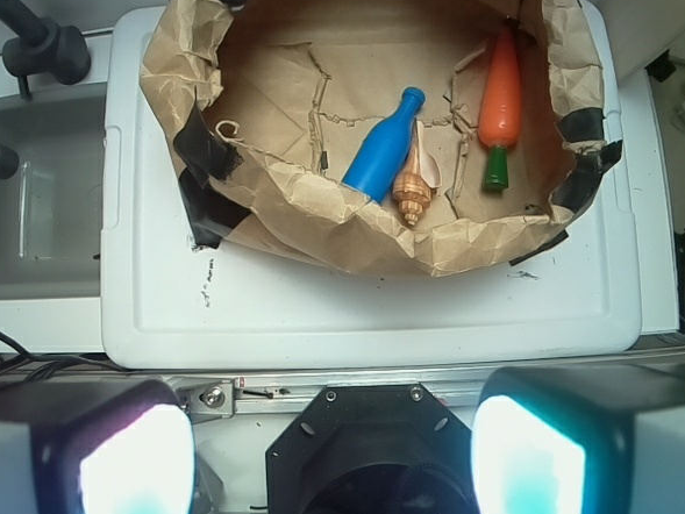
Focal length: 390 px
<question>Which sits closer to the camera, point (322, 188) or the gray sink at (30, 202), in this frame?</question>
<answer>Closer: point (322, 188)</answer>
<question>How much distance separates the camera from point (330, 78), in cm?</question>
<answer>Point (330, 78) sits about 30.3 centimeters away.</answer>
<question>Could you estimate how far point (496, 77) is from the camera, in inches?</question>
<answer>Around 11.4 inches.</answer>
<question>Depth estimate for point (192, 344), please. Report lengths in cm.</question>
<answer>Looks like 27.9 centimeters.</answer>
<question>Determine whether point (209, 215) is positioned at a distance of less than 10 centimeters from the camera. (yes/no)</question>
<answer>No.</answer>
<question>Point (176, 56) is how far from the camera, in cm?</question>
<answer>Somewhere near 19.5 centimeters.</answer>
